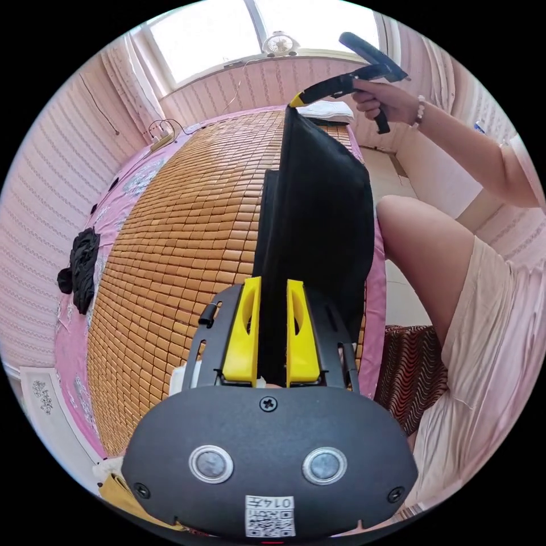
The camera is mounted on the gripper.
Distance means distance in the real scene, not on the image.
[INFO] the point at (395,245) to the point at (242,269) dist: 338 millimeters.
[INFO] the point at (228,274) distance from lens: 308 millimeters.
[INFO] range offset the point at (253,147) behind the point at (395,245): 169 millimeters.
[INFO] deeper of the point at (250,263) and the point at (238,383): The point at (250,263).
[INFO] camera depth of the point at (242,269): 307 millimeters.
[INFO] the point at (238,383) to the point at (228,274) dist: 265 millimeters.
